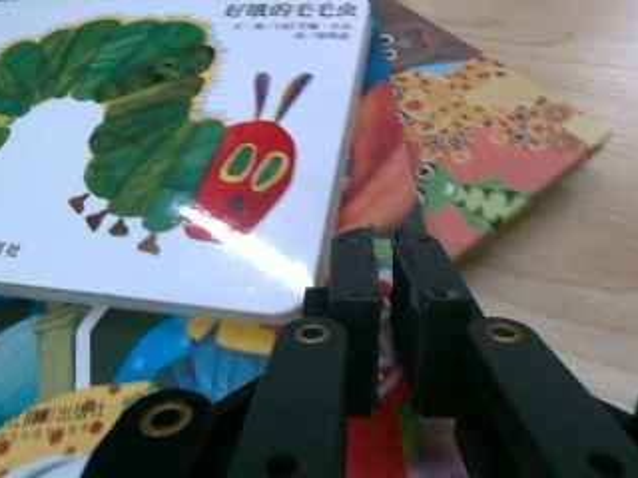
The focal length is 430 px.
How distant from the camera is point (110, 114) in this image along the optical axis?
5.86 inches

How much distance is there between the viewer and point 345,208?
0.422 feet

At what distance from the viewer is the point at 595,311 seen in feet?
0.415

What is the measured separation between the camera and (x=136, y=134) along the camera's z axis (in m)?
0.142

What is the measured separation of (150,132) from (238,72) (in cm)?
3.5

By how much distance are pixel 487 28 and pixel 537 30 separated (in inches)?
0.87

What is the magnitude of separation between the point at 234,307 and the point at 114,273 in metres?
0.036

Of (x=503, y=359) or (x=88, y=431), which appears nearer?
(x=503, y=359)

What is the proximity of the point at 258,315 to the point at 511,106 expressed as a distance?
111 millimetres

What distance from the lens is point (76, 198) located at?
13.3cm

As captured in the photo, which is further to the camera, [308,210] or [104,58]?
[104,58]

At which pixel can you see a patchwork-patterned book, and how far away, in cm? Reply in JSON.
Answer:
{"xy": [491, 158], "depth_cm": 13.8}

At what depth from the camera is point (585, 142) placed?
134mm

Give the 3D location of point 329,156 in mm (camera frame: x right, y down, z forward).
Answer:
(3, -24, 126)

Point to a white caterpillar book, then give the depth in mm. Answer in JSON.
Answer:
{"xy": [124, 150], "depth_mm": 140}

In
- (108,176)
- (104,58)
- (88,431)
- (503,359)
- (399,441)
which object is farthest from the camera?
(104,58)

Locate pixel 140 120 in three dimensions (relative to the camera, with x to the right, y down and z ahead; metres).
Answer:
(-0.058, -0.039, 0.145)

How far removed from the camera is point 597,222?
0.140 meters

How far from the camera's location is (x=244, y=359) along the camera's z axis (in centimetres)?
11.2
